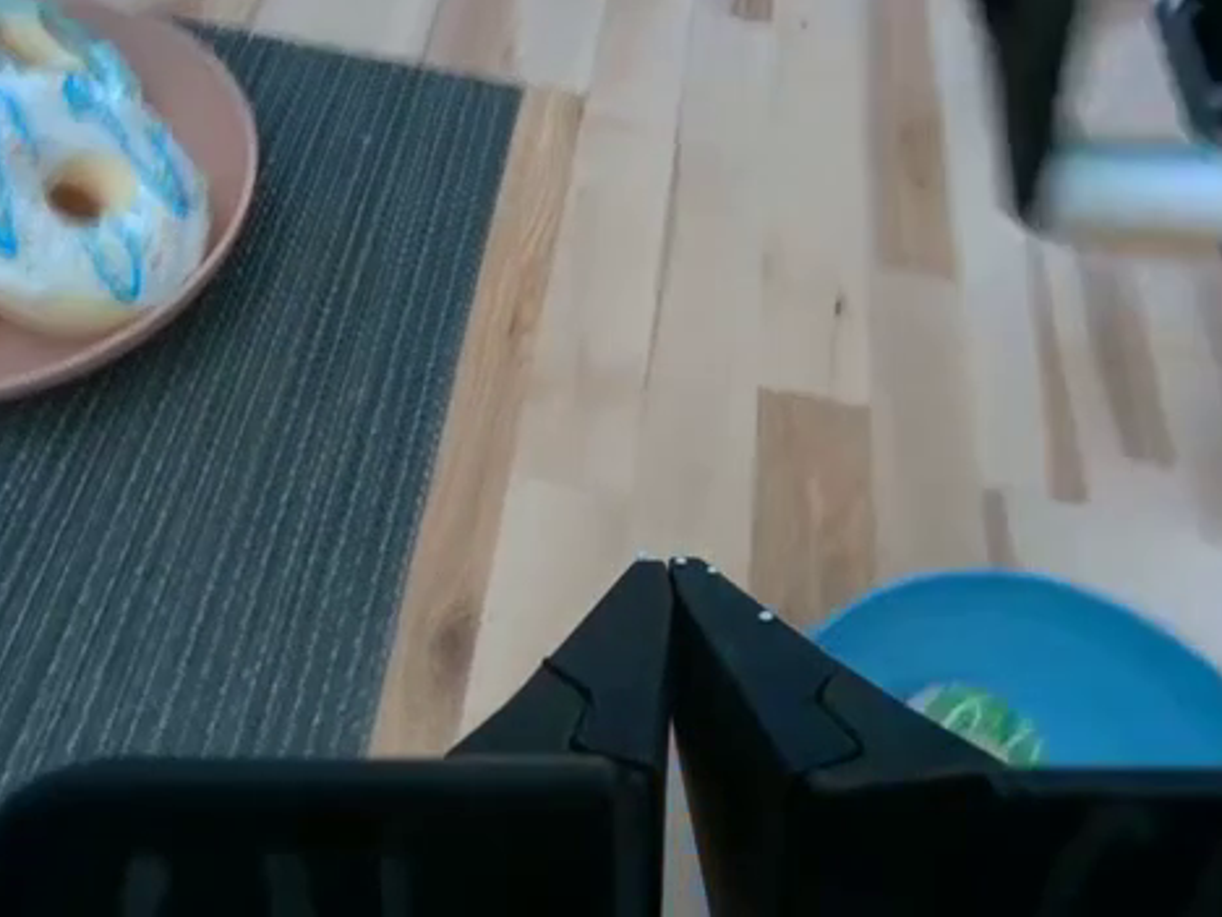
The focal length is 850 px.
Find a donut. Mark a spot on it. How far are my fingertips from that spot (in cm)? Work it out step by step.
Where the fingertips would meet: at (675, 604), depth ≈ 11.0 cm
Donut: at (58, 186), depth ≈ 26.2 cm
Ahead = object depth − fingertip depth = 26.2 − 11.0 = 15.2 cm
Right of the fingertips ≈ -17.8 cm
Down from the fingertips ≈ -10.3 cm
Total distance = √(ahead² + right² + down²) = √(15.2² + (-17.8)² + (-10.3)²) = 25.6 cm
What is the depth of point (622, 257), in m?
0.347
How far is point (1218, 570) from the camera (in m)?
0.318
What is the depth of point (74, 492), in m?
0.267
